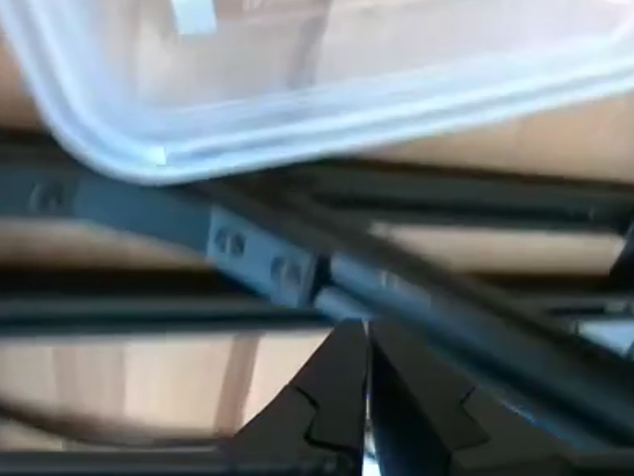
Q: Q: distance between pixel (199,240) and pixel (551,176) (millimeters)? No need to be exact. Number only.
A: 159
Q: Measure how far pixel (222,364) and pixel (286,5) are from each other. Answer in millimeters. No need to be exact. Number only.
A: 156
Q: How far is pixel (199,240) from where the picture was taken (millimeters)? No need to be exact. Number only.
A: 167
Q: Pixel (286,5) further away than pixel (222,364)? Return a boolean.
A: False
